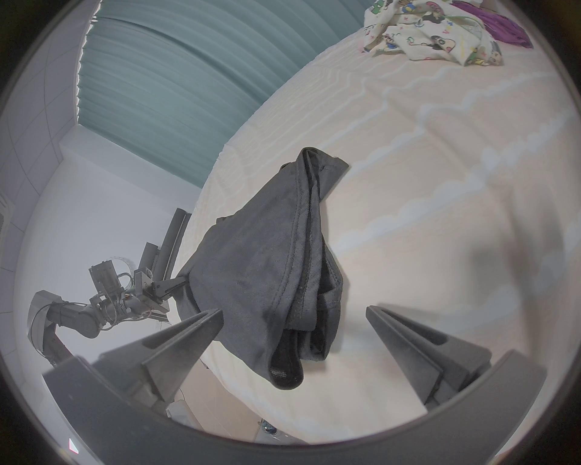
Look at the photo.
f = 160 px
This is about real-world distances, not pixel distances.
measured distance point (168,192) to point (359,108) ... 2.584 meters.
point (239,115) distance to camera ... 1.336 meters.
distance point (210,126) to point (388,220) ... 2.000 meters.
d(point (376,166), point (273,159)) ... 0.225 meters.
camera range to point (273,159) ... 0.303 meters.
